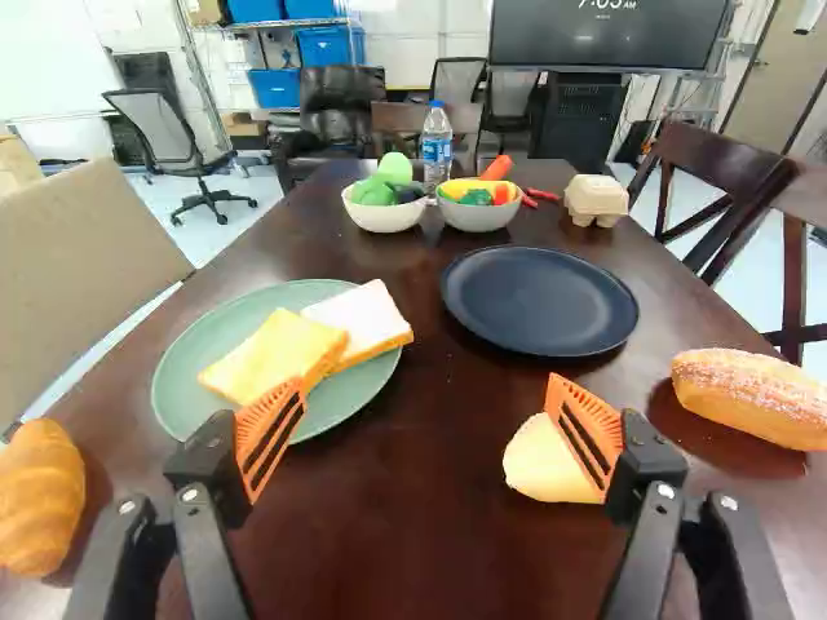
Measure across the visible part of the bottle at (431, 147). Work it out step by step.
Physical size ~ 6.8 cm
Opposite edges: (419, 147), (451, 147)
Size in pixels = 451 - 419 = 32 px
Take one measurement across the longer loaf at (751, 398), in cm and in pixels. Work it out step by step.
Physical size ~ 7.0 cm
Opposite edges: (740, 431), (767, 357)
Size in pixels = sqrt((767 - 740)**2 + (431 - 357)**2) = 79 px
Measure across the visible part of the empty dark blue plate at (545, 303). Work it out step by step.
Physical size ~ 25.0 cm
Opposite edges: (442, 277), (635, 327)
Size in pixels = sqrt((635 - 442)**2 + (327 - 277)**2) = 199 px
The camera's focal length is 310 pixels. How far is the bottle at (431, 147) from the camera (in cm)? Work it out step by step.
Distance from the camera = focal length * physical size / size in pixels = 310 * 6.8 / 32 = 65.9 cm
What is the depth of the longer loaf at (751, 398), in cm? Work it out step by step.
Distance from the camera = focal length * physical size / size in pixels = 310 * 7.0 / 79 = 27.5 cm
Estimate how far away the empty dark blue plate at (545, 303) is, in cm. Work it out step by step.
Distance from the camera = focal length * physical size / size in pixels = 310 * 25.0 / 199 = 38.9 cm
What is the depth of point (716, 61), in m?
2.940
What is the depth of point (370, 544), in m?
0.212
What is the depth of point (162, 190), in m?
3.189
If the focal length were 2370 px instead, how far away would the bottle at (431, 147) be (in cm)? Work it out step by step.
Distance from the camera = focal length * physical size / size in pixels = 2370 * 6.8 / 32 = 503.6 cm
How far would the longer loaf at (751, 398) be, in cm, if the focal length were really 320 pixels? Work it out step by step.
Distance from the camera = focal length * physical size / size in pixels = 320 * 7.0 / 79 = 28.4 cm
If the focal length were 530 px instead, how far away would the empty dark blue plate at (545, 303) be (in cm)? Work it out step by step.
Distance from the camera = focal length * physical size / size in pixels = 530 * 25.0 / 199 = 66.6 cm
